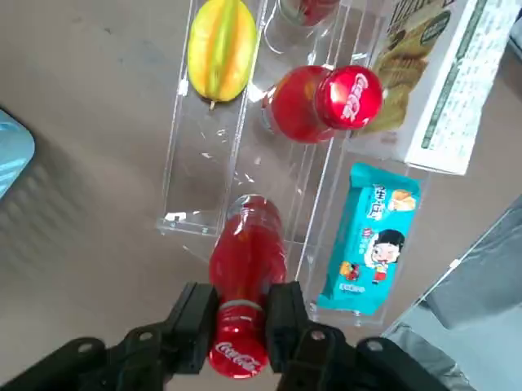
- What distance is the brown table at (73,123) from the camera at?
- approx. 36.9 cm
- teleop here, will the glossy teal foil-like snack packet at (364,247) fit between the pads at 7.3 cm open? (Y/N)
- Y
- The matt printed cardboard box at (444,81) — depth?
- approx. 15.2 cm
